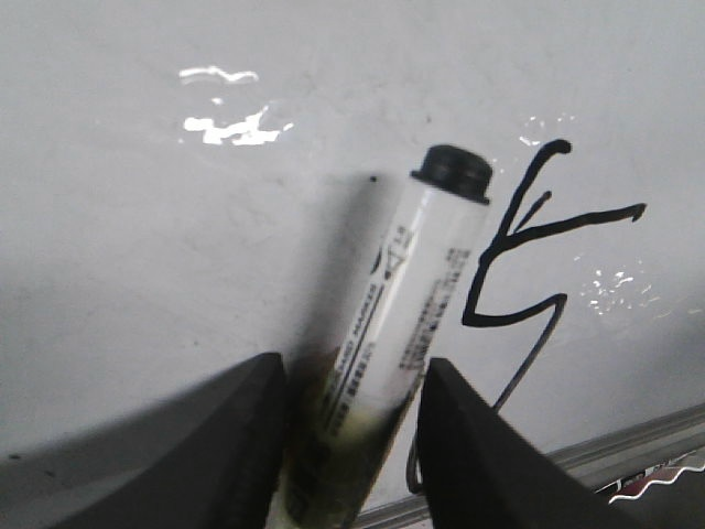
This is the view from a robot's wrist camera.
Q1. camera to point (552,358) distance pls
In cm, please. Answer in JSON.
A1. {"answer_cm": 17.0}

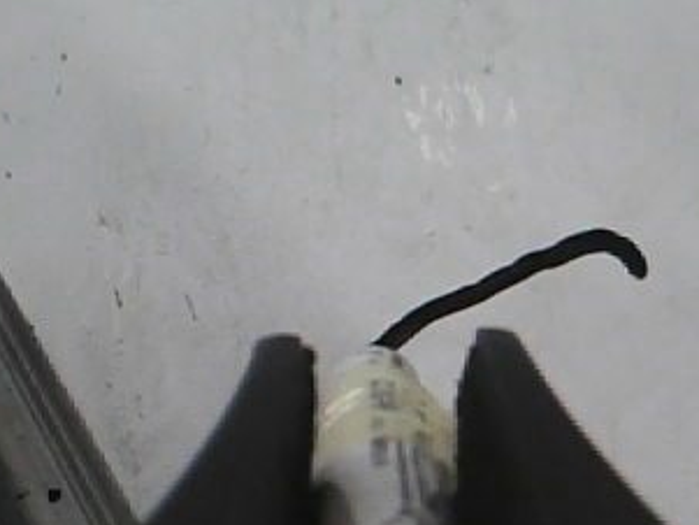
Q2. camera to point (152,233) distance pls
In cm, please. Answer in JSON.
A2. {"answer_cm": 23.5}

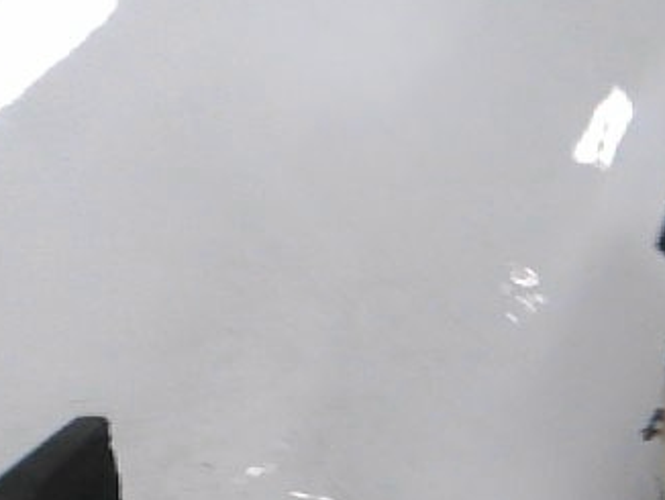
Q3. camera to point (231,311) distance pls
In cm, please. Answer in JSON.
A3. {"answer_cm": 28.0}

